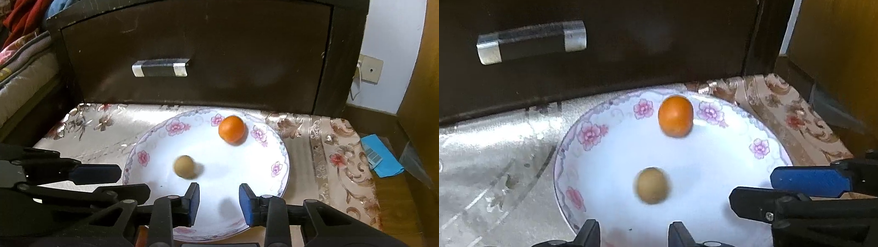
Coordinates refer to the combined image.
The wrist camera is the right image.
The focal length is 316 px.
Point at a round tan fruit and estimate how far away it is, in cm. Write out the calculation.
Pixel: (652, 185)
Opposite edges: (645, 169), (658, 203)
Size in the image = √((658 - 645)² + (203 - 169)²) = 36 px
True size ≈ 2.7 cm
Distance from the camera = focal length × true size / size in the image = 316 × 2.7 / 36 = 23.7 cm
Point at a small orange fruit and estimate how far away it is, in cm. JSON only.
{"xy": [675, 116], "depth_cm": 26.4}
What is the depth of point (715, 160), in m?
0.27
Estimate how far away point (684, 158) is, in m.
0.27
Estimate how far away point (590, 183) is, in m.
0.24
